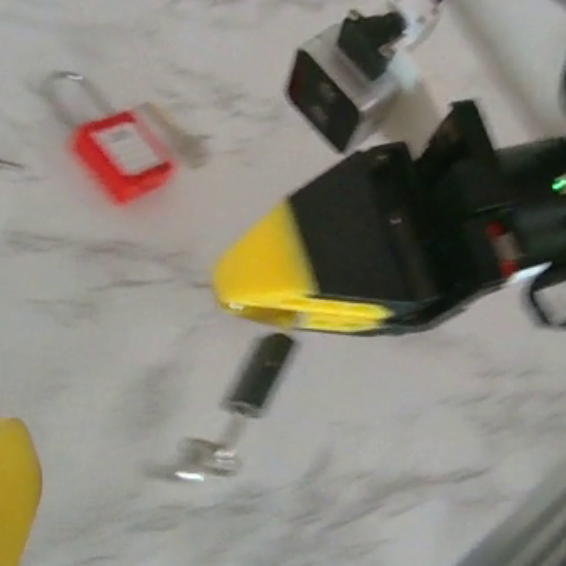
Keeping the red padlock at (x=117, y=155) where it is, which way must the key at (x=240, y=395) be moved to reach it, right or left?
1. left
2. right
1.
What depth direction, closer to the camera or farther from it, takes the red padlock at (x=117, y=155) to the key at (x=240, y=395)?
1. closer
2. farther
1.
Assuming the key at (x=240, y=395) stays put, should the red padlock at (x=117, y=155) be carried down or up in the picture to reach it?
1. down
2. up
1.
